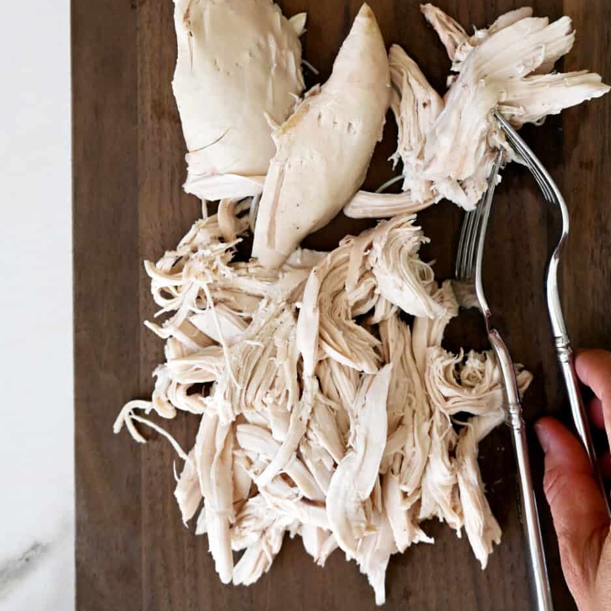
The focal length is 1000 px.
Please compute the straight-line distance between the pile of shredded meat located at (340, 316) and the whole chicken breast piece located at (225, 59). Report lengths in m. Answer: 0.100
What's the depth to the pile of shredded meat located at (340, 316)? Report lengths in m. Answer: 0.362
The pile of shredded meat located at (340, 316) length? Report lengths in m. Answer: 0.201
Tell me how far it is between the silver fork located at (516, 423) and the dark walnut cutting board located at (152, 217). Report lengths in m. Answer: 0.152
